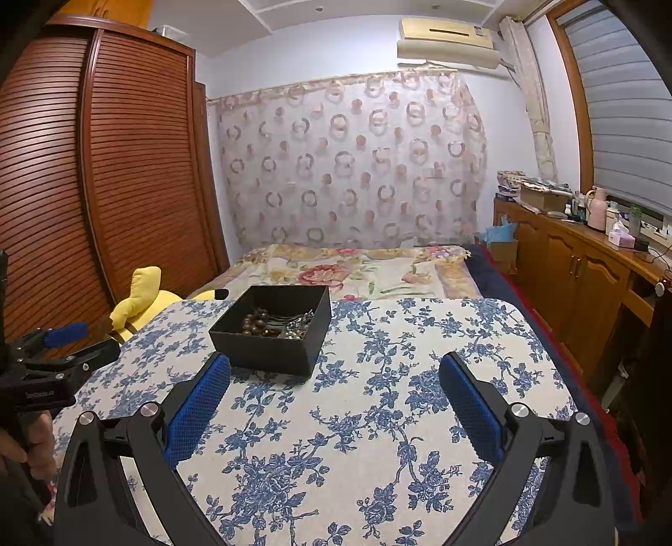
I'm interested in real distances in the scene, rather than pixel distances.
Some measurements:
Please give distance of the spot at [398, 262] from the spot at [328, 214].
Answer: distance from the spot at [398, 262] to the spot at [328, 214] is roughly 1.04 metres
Please give distance of the spot at [399, 182] from the spot at [201, 389].
Answer: distance from the spot at [399, 182] to the spot at [201, 389] is roughly 2.16 metres
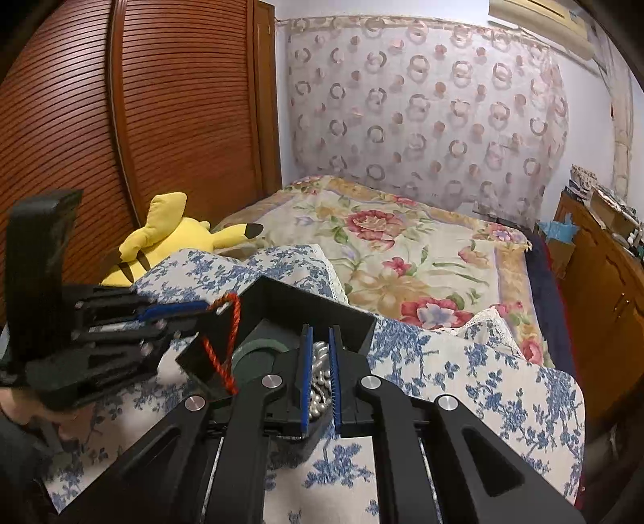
Please give distance of the spot at [518, 388] from the spot at [184, 409].
Answer: distance from the spot at [518, 388] to the spot at [184, 409] is roughly 0.29 metres
Please give distance of the spot at [198, 330] from the spot at [282, 123].
Answer: distance from the spot at [198, 330] to the spot at [282, 123] is roughly 2.25 metres
